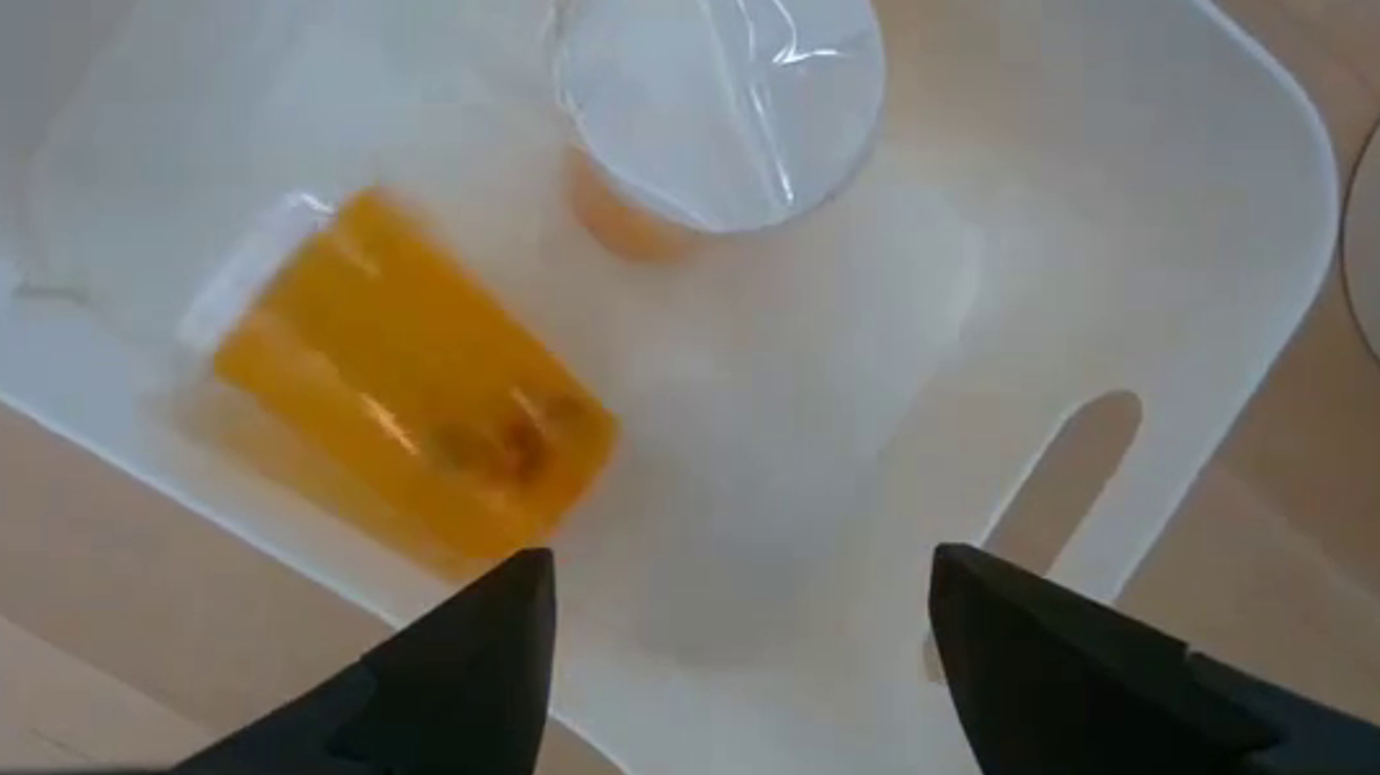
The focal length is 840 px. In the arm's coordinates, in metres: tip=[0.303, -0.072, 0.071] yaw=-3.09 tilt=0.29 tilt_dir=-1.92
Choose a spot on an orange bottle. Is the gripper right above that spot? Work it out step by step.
Orange bottle: at (404, 404)
Where the gripper would land: (674, 493)
Error right in the picture ≈ -0.057 m
Error up in the picture ≈ 0.021 m
Picture right, in the arm's axes = (cos(yaw), sin(yaw)) = (cos(-3.09), sin(-3.09)) = (-0.999, -0.052)
Picture up, in the arm's axes = (-sin(yaw), cos(yaw)) = (0.052, -0.999)
Move = error right × picture right + error up × picture up = -0.057 × (-0.999, -0.052) + 0.021 × (0.052, -0.999) = (0.058, -0.018) m
Target = tip + move = (0.303, -0.072) + (0.058, -0.018) = (0.361, -0.090) m
Length of the move = √(0.058² + (-0.018)²) = 0.061 m
Lined up (within 0.02 m)? 0.061 ≥ 0.02, so no
